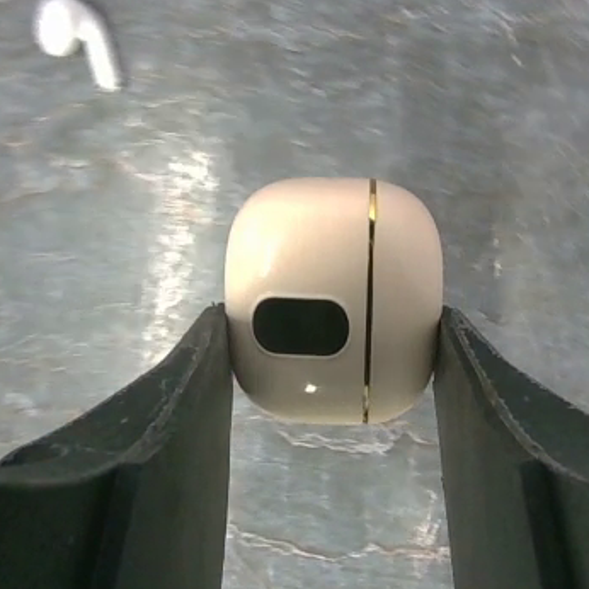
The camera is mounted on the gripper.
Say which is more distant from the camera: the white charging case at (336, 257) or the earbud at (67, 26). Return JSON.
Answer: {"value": "earbud"}
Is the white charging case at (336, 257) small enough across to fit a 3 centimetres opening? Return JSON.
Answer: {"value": false}
